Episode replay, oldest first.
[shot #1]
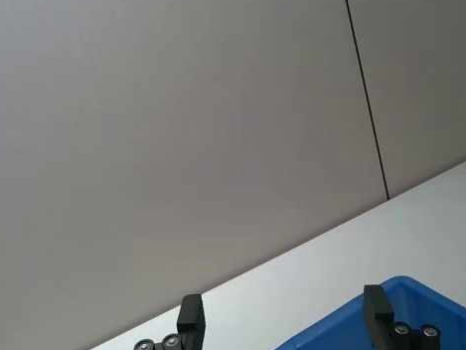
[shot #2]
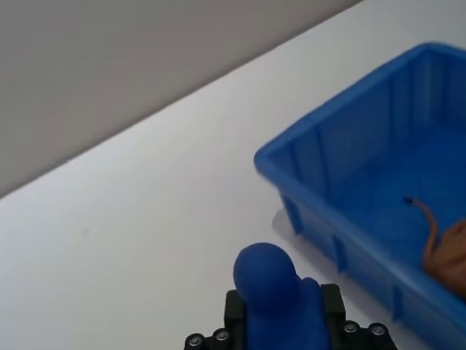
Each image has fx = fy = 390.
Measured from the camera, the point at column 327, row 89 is 365 mm away.
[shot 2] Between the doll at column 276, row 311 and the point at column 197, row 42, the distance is 371 mm.
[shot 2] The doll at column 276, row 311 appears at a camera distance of 159 mm.
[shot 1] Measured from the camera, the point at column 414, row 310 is 335 mm away.
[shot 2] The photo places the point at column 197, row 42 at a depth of 459 mm.
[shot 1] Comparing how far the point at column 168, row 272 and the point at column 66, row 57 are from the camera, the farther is the point at column 168, row 272.
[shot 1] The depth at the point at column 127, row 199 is 490 mm.
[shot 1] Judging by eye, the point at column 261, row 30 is 500 mm from the camera.
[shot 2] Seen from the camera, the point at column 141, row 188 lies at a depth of 333 mm.
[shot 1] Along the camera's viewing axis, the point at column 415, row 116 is 610 mm out.
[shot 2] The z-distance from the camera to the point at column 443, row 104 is 315 mm.
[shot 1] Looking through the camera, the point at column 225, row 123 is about 511 mm away.
